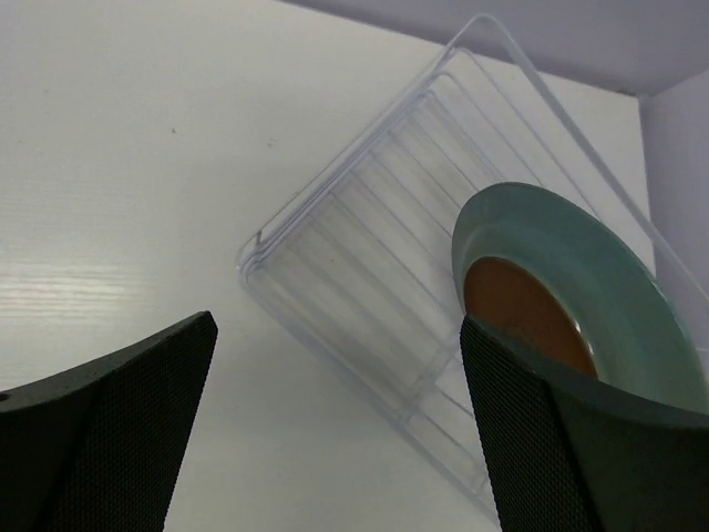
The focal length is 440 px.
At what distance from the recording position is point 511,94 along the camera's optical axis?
0.494m

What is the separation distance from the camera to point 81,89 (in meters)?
0.331

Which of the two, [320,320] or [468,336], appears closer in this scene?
[468,336]

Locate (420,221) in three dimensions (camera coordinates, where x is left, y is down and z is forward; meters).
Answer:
(-0.067, -0.047, 0.430)

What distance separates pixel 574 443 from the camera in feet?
0.240

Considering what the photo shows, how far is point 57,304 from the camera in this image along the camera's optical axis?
31.1 centimetres

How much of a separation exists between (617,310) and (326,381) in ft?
0.763

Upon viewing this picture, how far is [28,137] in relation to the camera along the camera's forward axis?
31.5 cm

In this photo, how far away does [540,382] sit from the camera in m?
0.088

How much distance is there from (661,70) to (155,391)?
69.8 cm

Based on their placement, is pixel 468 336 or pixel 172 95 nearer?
pixel 468 336

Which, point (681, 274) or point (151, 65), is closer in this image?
point (151, 65)

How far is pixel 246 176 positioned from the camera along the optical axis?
1.219 ft

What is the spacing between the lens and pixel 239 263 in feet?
1.186

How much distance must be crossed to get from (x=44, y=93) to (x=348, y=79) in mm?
252

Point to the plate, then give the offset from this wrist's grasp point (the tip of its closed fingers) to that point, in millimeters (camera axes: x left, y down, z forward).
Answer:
[575,277], offset (-137, -12, 105)

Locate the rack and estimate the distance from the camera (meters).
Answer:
(366, 244), 0.406 meters

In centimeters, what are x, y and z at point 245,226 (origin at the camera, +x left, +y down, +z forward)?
(9.1, -3.6, 36.7)

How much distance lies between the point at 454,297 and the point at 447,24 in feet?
0.948
